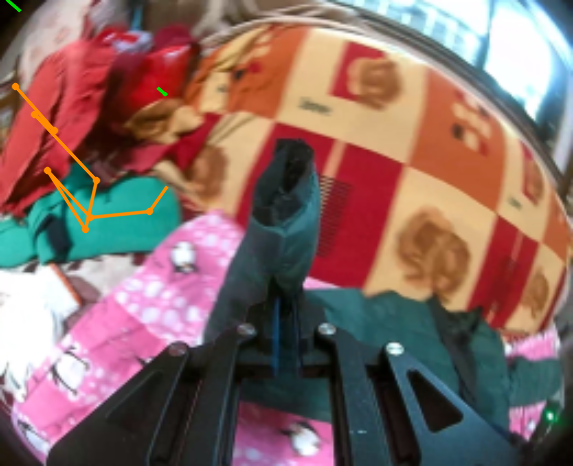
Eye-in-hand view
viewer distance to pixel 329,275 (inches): 14.8
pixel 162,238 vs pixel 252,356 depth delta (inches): 7.7
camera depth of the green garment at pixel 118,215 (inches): 9.1
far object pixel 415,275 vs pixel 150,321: pixel 415,275
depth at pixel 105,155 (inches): 9.8
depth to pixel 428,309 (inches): 13.1
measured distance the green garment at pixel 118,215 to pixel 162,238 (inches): 2.8
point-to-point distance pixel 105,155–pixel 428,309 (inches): 24.5
